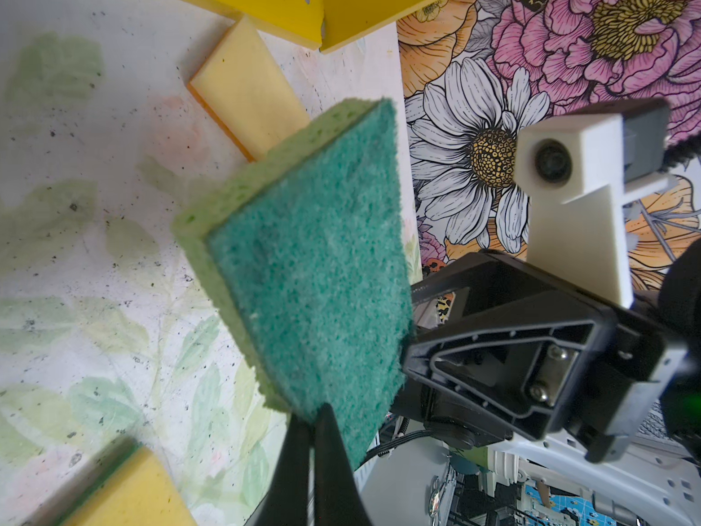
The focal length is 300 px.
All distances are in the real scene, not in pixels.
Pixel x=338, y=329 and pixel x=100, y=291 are 0.14 meters apart.
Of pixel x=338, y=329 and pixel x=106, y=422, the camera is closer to pixel x=338, y=329.
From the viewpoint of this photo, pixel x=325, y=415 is 0.09 meters away.
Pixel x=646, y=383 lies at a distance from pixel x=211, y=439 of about 0.24 meters.
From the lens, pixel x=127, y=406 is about 0.16 meters away.
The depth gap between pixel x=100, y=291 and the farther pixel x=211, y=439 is 0.06 meters.
